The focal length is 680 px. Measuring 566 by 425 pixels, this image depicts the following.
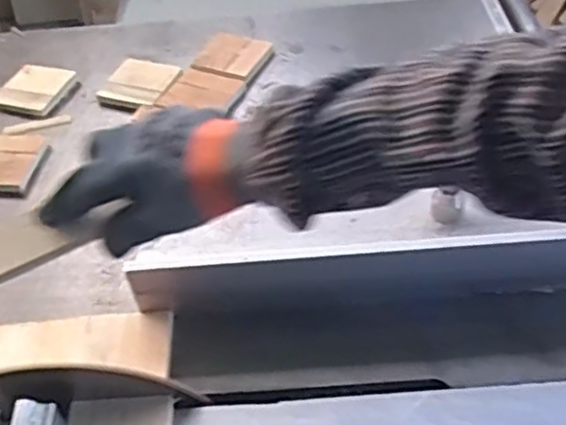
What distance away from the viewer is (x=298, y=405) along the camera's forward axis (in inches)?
24.18

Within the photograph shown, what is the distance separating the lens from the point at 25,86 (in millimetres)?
944

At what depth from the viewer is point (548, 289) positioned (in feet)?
2.21

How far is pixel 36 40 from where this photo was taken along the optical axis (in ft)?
3.44

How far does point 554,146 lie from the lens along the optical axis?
14.20 inches

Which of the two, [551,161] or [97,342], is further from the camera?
[97,342]

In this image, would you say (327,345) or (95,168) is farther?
(327,345)

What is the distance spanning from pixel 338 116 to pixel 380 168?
40 mm

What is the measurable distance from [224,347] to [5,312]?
0.24m

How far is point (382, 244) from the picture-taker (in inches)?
24.91

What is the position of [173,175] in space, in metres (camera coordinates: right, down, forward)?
(-0.071, -0.024, 0.441)

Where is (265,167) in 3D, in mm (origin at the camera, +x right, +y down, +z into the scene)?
(-10, -28, 415)

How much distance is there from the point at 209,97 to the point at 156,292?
326 millimetres

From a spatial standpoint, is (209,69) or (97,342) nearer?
(97,342)

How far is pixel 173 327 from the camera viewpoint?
2.195ft

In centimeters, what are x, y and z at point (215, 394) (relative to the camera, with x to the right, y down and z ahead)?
(-6.1, 16.5, 62.5)

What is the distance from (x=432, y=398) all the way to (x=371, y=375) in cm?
5.7

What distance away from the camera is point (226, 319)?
671mm

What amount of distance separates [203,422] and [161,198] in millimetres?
249

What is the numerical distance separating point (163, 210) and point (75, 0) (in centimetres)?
219.1

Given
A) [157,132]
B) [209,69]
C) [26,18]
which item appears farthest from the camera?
[26,18]

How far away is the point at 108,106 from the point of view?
92.0 cm

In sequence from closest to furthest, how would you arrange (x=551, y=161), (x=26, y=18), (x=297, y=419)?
(x=551, y=161) < (x=297, y=419) < (x=26, y=18)
